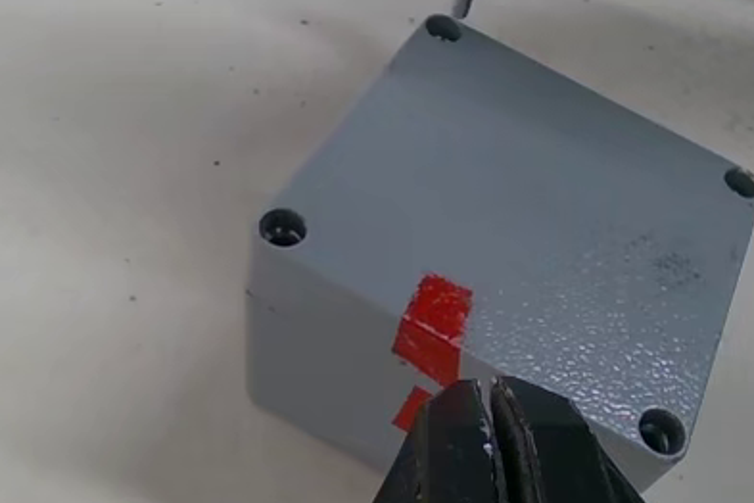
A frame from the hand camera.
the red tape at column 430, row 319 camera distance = 11.3 centimetres
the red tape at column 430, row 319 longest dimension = 1.5 centimetres
